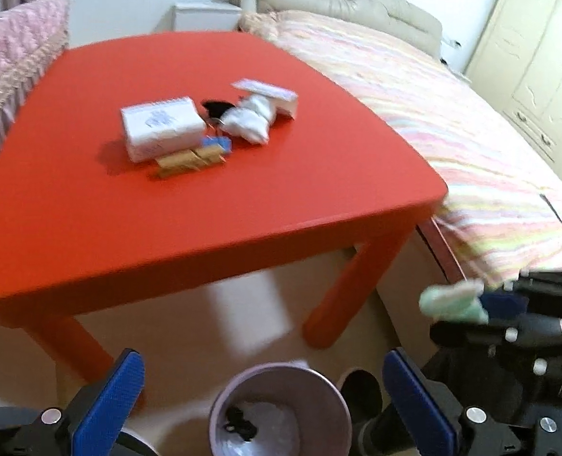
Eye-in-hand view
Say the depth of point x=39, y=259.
~15.5 centimeters

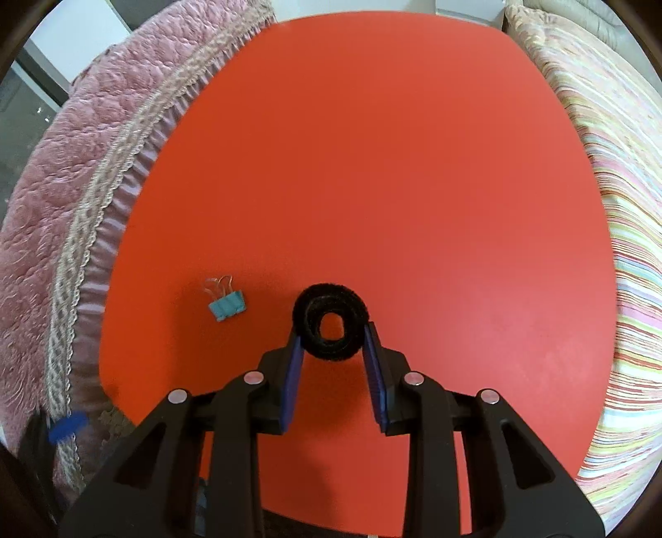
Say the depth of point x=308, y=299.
~12.3 centimeters

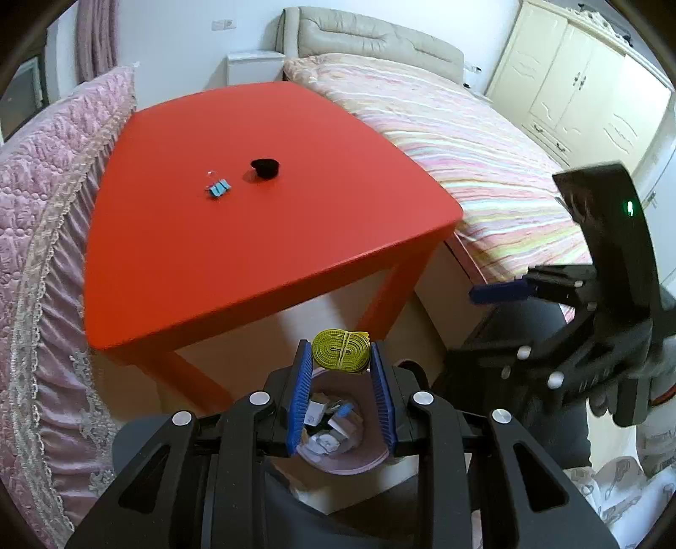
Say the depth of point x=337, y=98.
~77.3 centimeters

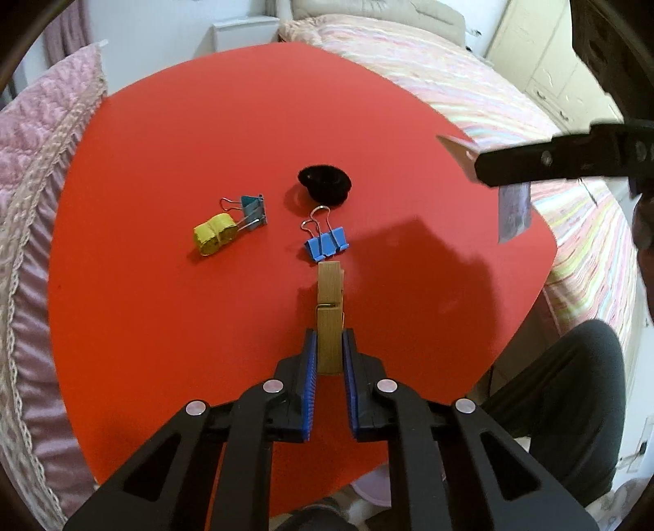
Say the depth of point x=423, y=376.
~13.7 centimeters

